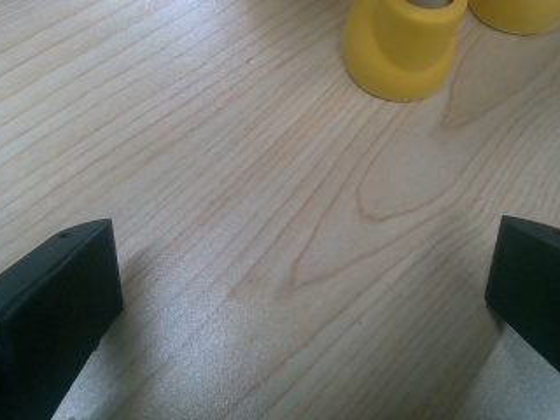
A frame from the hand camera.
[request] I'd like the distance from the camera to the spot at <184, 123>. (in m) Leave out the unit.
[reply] 0.121
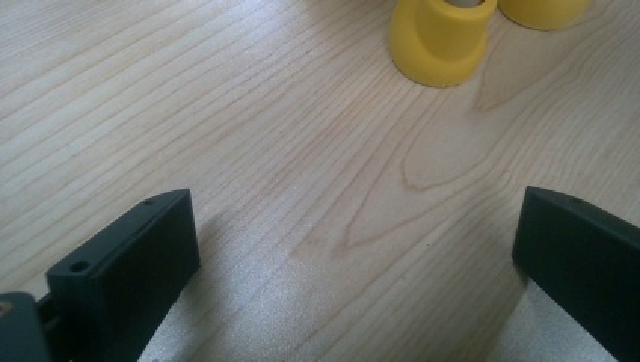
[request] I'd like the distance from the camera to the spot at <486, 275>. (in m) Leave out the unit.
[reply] 0.096
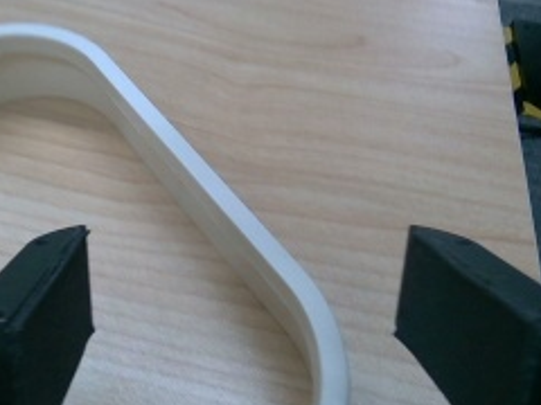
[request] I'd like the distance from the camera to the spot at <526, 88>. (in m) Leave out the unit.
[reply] 1.199
